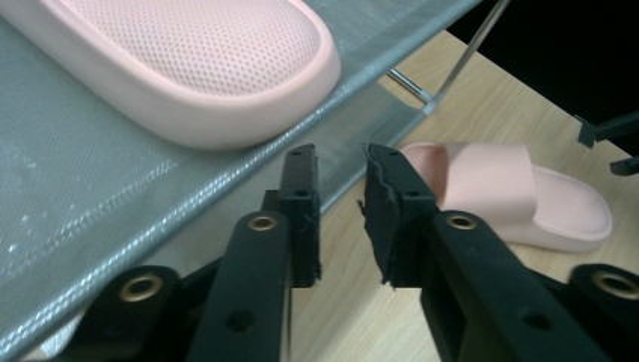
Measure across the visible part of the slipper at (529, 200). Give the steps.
Actual span ≈ 22.4 cm
Edge pixels: (413, 143), (606, 238)
Apparent span = √((606 − 413)² + (238 − 143)²) = 215 px
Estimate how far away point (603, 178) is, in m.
0.415
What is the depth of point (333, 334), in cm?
27.7
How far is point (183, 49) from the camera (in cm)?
11.5
